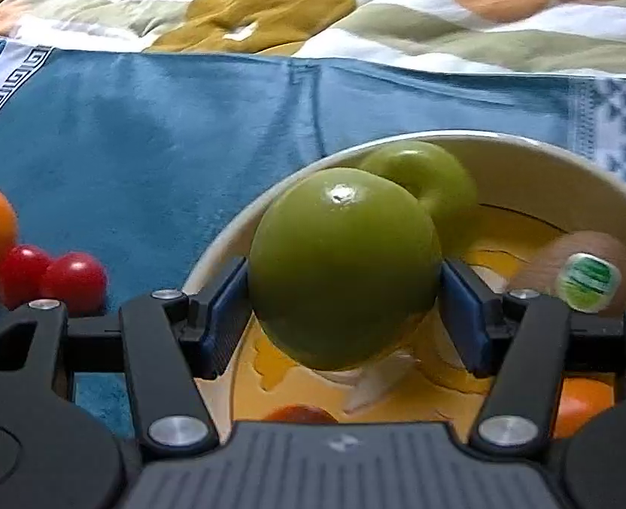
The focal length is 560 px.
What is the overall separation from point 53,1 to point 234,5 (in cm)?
43.0

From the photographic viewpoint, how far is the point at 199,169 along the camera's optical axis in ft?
0.989

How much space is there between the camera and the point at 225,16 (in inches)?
28.73

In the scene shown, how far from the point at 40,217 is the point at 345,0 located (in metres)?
0.525

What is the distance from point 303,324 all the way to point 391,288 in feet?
0.071

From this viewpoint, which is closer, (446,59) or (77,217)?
(77,217)

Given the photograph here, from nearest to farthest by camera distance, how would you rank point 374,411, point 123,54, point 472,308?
point 472,308 < point 374,411 < point 123,54

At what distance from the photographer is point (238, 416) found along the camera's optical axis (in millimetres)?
215

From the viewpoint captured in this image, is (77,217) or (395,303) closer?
(395,303)

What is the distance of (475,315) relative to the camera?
0.351 feet

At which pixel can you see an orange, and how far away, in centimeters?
[582, 403], 13.4 centimeters

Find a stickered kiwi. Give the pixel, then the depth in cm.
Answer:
[590,268], 17.6 cm

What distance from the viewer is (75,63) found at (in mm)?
395

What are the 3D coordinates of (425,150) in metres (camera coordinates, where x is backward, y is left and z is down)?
(-0.204, -0.042, -0.038)

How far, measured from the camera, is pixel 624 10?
1.879ft

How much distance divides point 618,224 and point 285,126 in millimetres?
183

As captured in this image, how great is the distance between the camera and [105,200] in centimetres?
30.4

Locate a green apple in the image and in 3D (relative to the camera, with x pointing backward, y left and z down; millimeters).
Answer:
[345, 268], at (-122, -7, 3)

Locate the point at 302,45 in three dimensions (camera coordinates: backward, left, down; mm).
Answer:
(-647, 14, -252)

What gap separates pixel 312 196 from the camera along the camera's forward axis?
129 mm
